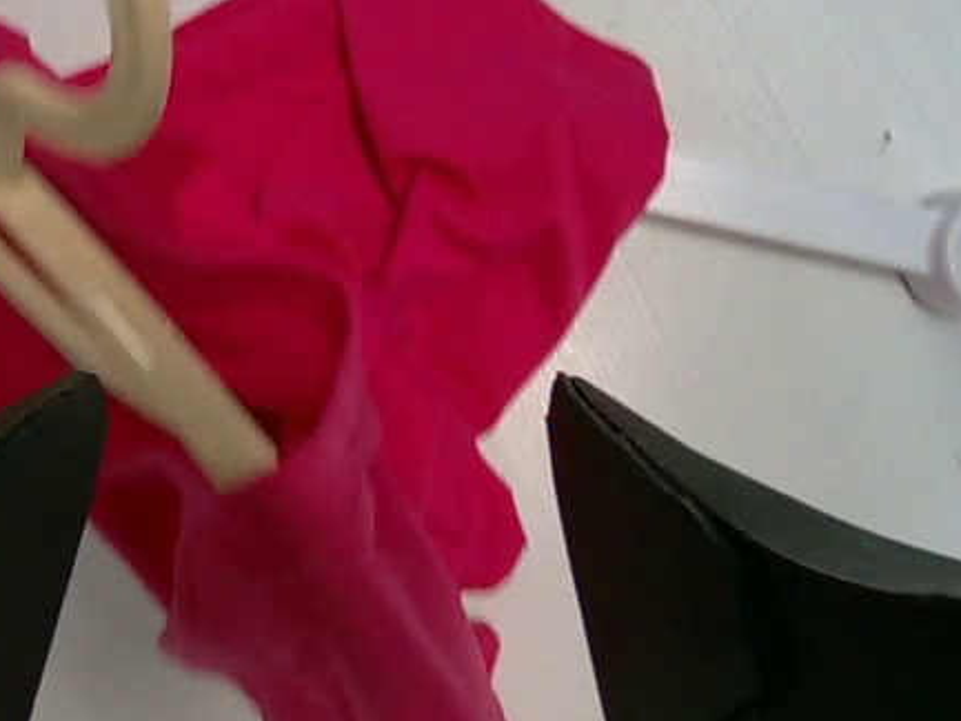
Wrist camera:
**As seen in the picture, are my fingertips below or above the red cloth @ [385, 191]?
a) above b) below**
b

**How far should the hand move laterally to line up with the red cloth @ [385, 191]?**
15 millimetres right

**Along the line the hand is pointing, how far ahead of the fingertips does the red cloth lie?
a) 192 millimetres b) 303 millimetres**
a

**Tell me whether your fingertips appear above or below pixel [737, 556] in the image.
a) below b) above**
b

